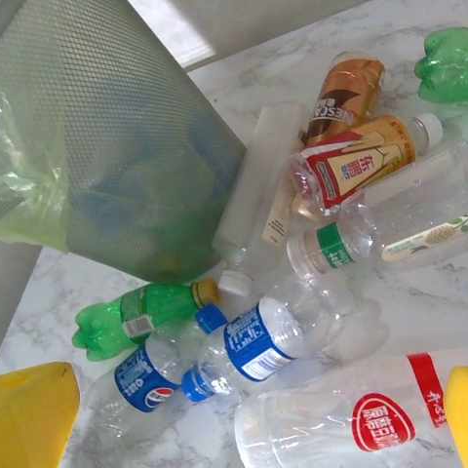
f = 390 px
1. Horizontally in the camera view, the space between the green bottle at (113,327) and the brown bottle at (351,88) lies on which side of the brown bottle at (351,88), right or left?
Left
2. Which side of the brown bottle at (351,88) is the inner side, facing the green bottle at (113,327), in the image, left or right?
Left
